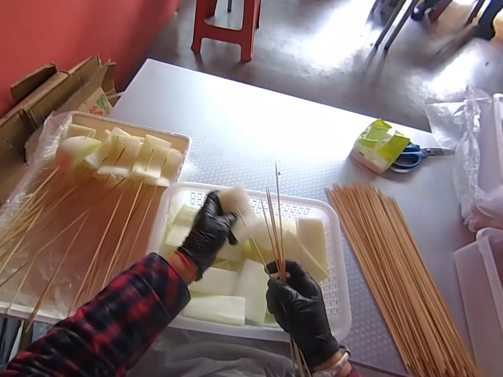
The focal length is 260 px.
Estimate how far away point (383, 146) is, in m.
0.589
